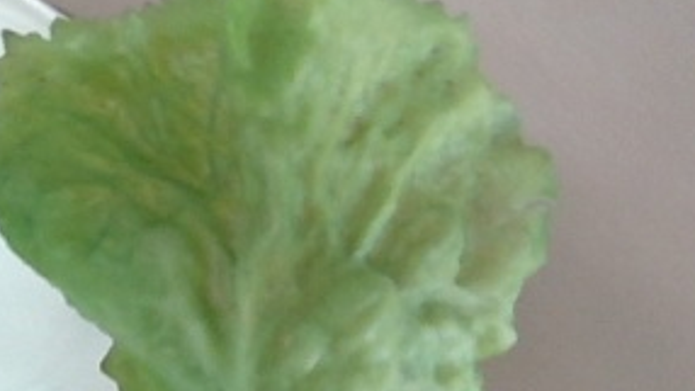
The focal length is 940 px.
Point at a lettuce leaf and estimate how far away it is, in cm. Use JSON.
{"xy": [268, 173], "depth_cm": 14.6}
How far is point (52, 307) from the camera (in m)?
0.355
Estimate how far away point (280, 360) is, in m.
0.143
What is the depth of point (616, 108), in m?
0.349
